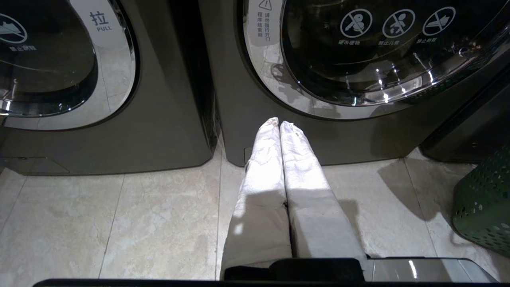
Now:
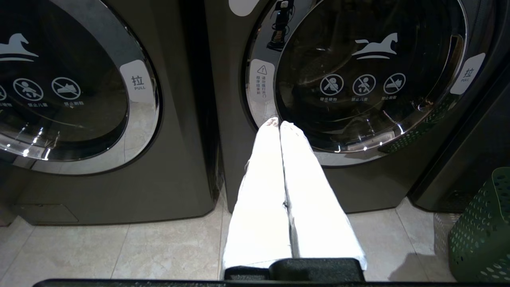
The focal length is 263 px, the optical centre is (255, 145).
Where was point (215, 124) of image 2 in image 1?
[208, 68]
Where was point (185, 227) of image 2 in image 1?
[183, 177]
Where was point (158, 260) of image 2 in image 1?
[157, 210]
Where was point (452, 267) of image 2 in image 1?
[454, 219]
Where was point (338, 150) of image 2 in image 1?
[353, 102]
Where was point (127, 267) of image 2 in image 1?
[126, 218]
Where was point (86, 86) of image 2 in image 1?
[32, 26]
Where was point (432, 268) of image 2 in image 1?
[433, 219]
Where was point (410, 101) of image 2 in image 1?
[450, 44]
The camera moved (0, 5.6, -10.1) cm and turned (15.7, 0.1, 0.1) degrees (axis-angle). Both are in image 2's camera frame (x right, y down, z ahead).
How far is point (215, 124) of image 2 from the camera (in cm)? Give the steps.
Same point in image 1: (208, 68)
Lens distortion: small
Without the rotation = (208, 68) rotated by (-15.7, -0.1, -0.1) degrees = (209, 142)
Shift in y = 142 − 124 = 18 px
Pixels from centre = 142 − 145 = -3 px
Depth = (focal length × move down − pixels from centre × move ahead) / shift = (263 × 5.6 − (-3) × (-10.1)) / 18 = (1472.8 − 30.3) / 18 = 1442.5 / 18 = 80.1 cm
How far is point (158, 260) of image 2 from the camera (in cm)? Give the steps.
Same point in image 1: (157, 210)
Lens distortion: small
Without the rotation = (157, 210) rotated by (-15.7, -0.1, -0.1) degrees = (145, 295)
Shift in y = 295 − 260 = 35 px
Pixels from centre = 295 − 145 = 150 px
Depth = (focal length × move down − pixels from centre × move ahead) / shift = (263 × 5.6 − 150 × (-10.1)) / 35 = (1472.8 − (-1515)) / 35 = 2987.8 / 35 = 85.4 cm
